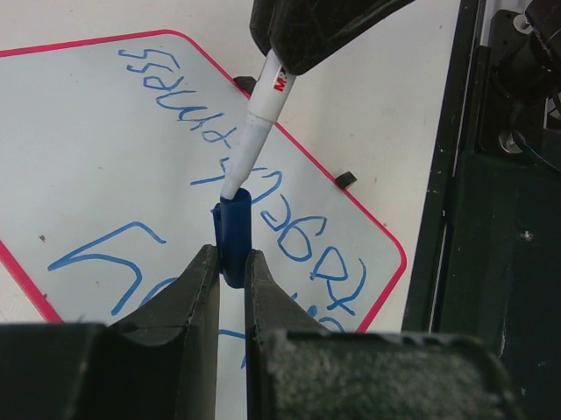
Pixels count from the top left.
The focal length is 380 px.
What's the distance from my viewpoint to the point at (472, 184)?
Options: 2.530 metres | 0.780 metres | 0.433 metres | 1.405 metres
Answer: 0.433 metres
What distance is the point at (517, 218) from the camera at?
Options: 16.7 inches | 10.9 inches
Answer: 16.7 inches
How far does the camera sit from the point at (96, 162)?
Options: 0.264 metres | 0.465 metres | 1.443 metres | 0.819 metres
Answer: 0.264 metres
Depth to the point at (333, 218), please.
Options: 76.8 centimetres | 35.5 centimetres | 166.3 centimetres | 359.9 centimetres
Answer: 35.5 centimetres
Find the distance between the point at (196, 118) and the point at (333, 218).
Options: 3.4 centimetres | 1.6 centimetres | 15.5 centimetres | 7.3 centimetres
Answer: 15.5 centimetres
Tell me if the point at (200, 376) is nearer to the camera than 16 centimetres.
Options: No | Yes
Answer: Yes
